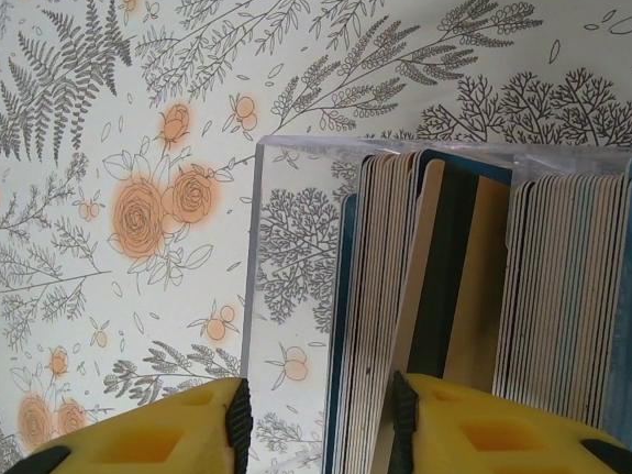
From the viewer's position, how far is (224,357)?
8.23 inches

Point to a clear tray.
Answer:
[250, 298]

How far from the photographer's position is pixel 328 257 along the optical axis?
0.181 m

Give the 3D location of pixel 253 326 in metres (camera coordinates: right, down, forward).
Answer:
(-0.029, 0.041, 0.200)

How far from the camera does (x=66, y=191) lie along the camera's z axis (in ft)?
0.873

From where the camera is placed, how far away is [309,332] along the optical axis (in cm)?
18.6

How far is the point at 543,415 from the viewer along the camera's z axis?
0.230 ft

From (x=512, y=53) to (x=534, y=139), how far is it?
3.1cm

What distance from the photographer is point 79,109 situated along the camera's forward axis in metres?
0.258

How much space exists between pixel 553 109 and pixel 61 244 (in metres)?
0.277

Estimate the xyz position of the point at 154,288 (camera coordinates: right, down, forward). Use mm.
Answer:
(-87, 28, 231)

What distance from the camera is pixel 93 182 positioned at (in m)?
0.253

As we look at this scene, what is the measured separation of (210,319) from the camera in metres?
0.213

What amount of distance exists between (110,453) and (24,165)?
0.291m

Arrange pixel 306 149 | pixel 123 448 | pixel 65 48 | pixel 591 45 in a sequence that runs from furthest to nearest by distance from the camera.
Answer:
pixel 65 48 > pixel 306 149 > pixel 591 45 > pixel 123 448

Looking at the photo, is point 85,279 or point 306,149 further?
point 85,279

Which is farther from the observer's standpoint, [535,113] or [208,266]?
[208,266]

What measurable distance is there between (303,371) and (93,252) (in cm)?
15.2
